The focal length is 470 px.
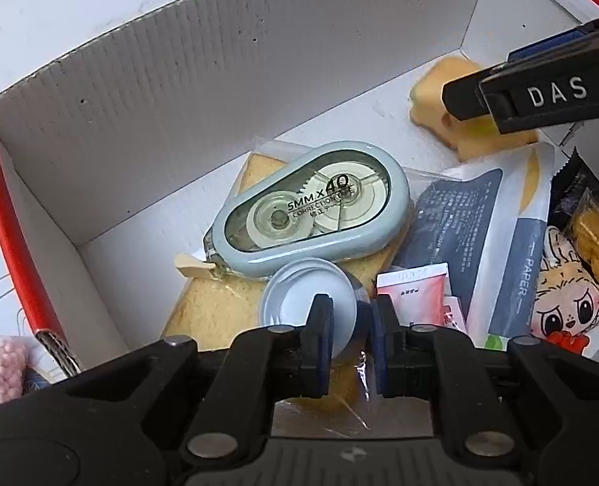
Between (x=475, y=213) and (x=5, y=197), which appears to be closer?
(x=5, y=197)

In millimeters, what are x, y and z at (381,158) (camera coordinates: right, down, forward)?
(34, -35, 191)

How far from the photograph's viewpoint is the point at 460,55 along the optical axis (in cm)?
29.3

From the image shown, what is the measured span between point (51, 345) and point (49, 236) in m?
0.077

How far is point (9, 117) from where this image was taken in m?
0.142

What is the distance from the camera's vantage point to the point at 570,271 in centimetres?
19.1

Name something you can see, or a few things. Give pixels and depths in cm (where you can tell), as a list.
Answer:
- paper packet [490, 240]: 17.0 cm
- hamburger [436, 96]
- correction tape dispenser [310, 212]: 18.8 cm
- small round lidded jar [294, 297]: 16.6 cm
- pink tube [411, 288]: 16.6 cm

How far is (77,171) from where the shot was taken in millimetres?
187

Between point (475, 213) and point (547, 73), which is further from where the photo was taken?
point (475, 213)

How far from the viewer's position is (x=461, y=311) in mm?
166

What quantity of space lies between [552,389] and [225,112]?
18.9 cm

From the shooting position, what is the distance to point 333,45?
0.734 feet

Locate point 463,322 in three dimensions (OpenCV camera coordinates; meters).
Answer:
(0.059, 0.030, 0.163)

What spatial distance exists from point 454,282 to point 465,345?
0.272 ft

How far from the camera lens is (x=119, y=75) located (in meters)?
0.163

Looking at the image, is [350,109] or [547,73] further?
[350,109]

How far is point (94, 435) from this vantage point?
6.2 centimetres

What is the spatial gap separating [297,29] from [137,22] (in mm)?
80
